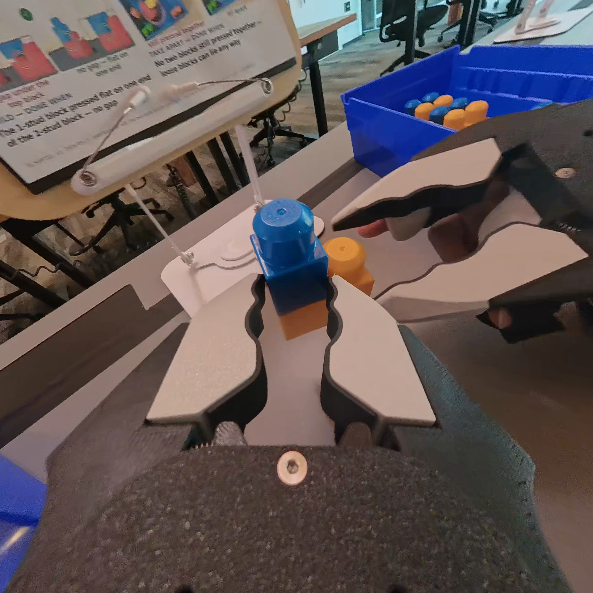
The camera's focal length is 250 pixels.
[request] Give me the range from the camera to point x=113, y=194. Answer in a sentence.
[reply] I'd estimate 71.1 inches.
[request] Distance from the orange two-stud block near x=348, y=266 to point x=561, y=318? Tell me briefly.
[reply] Estimated: 8.0 inches.
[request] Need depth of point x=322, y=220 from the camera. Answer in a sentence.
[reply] It's 14.8 inches away.
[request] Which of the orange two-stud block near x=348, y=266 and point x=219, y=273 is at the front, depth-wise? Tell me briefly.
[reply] The orange two-stud block near x=348, y=266.
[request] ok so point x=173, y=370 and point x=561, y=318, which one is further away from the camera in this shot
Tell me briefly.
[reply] Looks like point x=561, y=318.
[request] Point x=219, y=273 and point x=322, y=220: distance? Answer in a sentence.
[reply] I'd say 6.8 inches.
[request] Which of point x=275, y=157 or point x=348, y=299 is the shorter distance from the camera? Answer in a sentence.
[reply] Point x=348, y=299 is nearer the lens.
